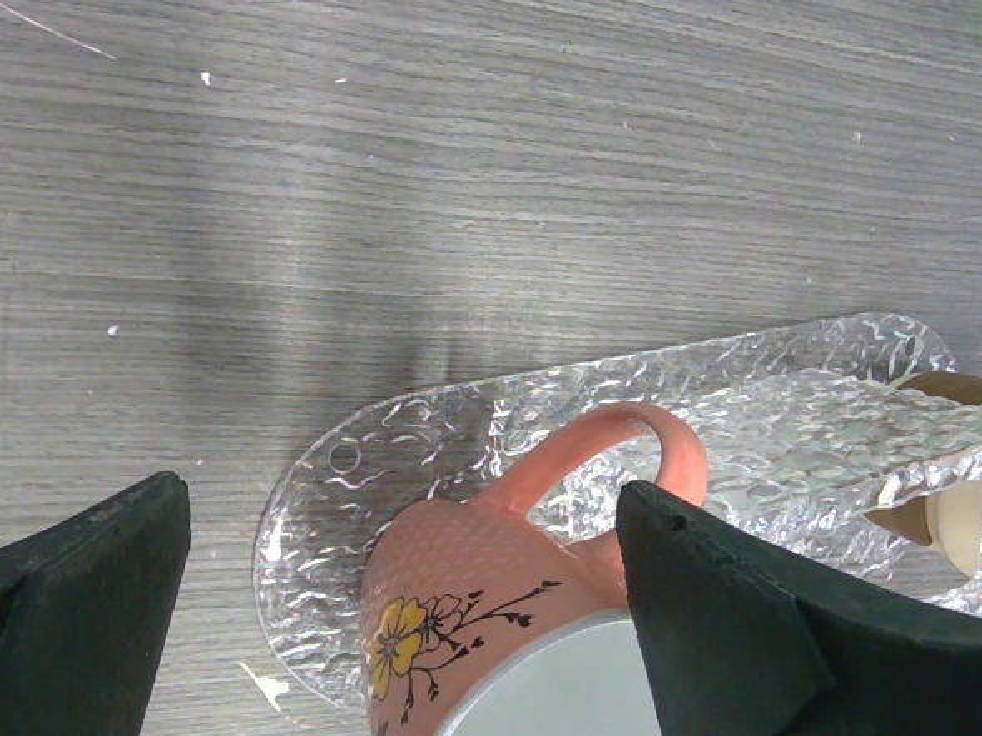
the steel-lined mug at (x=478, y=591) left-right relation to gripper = right
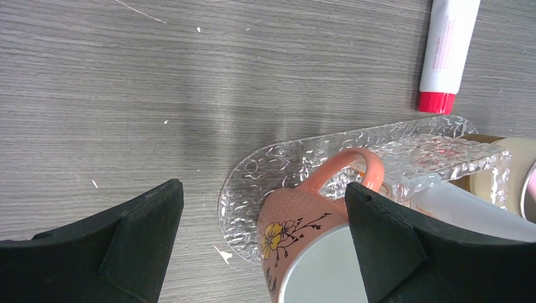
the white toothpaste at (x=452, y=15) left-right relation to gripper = right
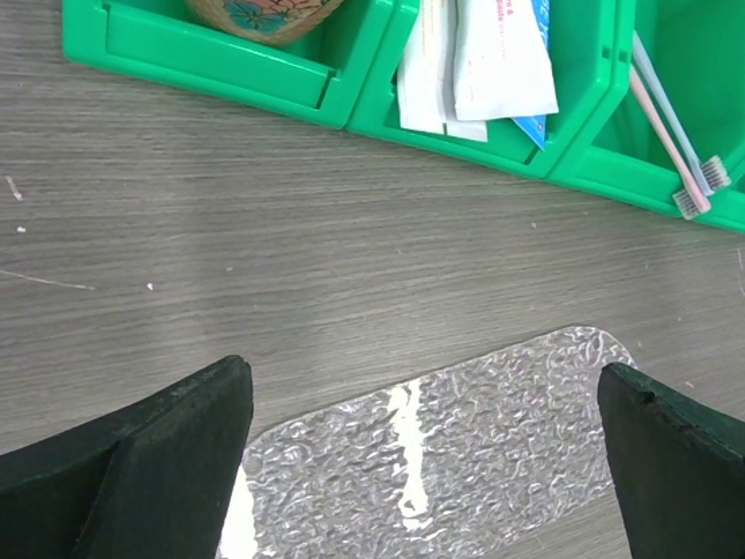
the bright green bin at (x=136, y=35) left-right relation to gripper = left
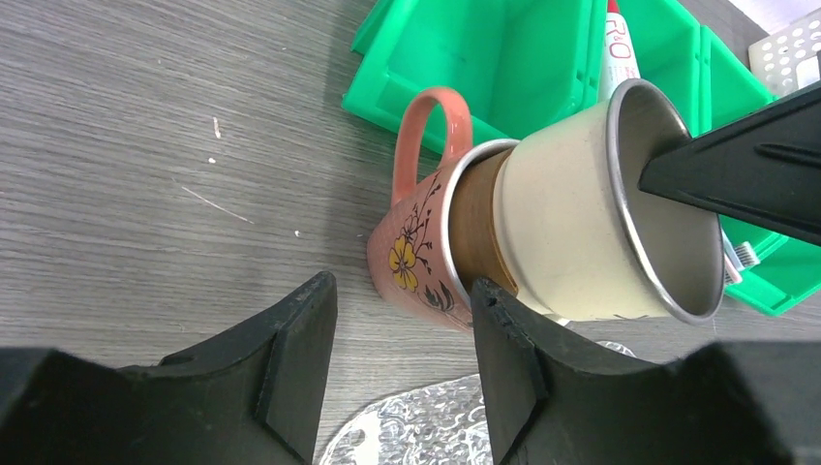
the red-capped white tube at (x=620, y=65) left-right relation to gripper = right
